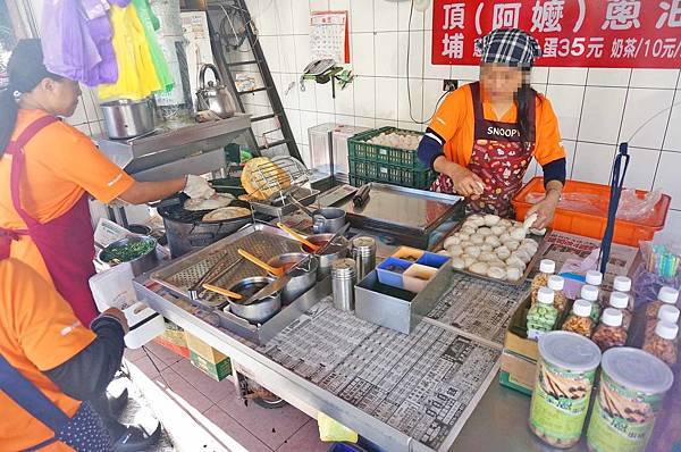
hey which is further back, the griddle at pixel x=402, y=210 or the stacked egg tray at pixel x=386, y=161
The stacked egg tray.

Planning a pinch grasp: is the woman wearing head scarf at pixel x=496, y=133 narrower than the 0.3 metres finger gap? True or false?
False.

